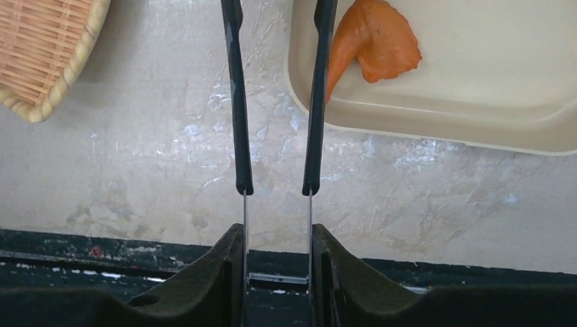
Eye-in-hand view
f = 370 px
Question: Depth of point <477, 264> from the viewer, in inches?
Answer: I'd say 11.4 inches.

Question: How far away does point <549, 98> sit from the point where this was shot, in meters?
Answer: Somewhere near 0.237 meters.

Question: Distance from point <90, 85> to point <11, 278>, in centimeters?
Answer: Close to 23.1 centimeters.

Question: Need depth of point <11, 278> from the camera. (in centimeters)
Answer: The camera is 35.6 centimeters from point <11, 278>.

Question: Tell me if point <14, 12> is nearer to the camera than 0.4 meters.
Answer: yes

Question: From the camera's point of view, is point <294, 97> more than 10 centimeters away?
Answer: yes

